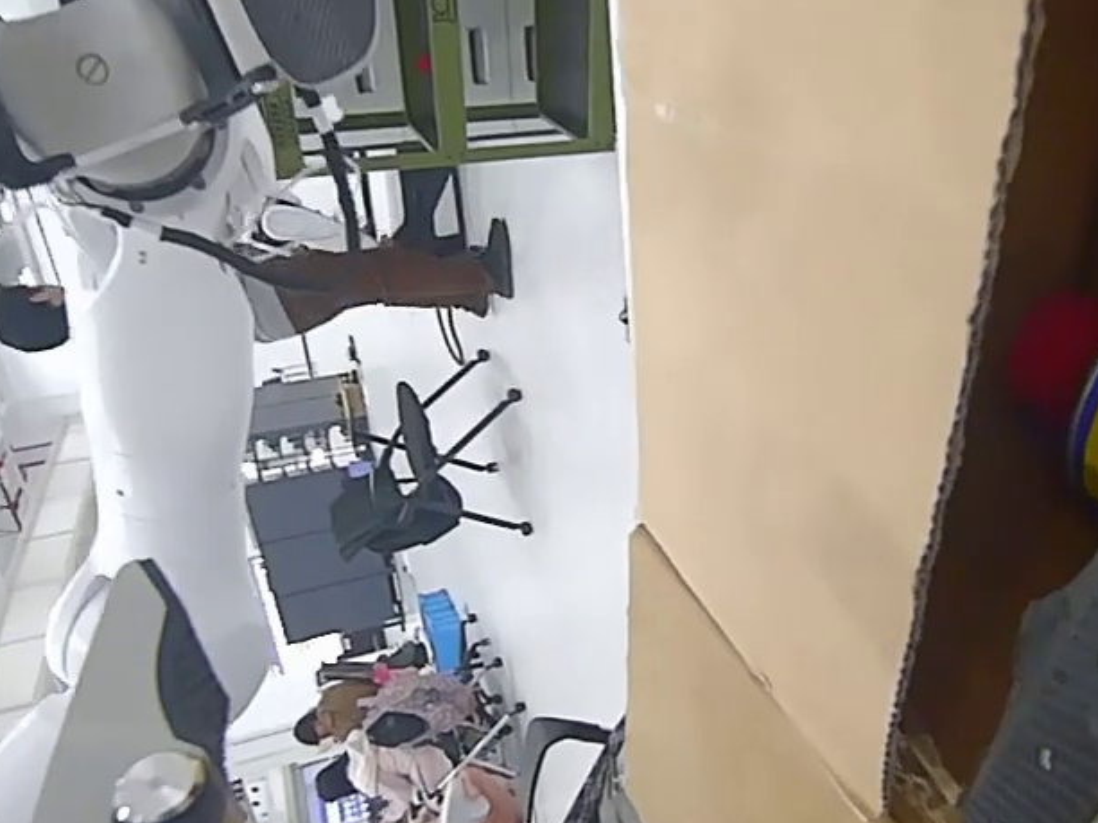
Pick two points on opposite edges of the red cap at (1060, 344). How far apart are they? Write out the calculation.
Real span ≈ 3.1 cm
Edge pixels: (1027, 406), (1086, 297)
Apparent span = √((1086 − 1027)² + (406 − 297)²) = 124 px
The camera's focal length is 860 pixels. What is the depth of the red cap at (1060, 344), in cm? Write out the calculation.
Depth = focal length × real span / apparent span = 860 × 3.1 / 124 = 21.5 cm
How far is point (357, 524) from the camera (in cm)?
352.7
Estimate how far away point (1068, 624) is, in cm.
9.4
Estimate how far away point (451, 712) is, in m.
4.12
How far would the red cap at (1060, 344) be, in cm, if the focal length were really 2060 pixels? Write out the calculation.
Depth = focal length × real span / apparent span = 2060 × 3.1 / 124 = 51.5 cm
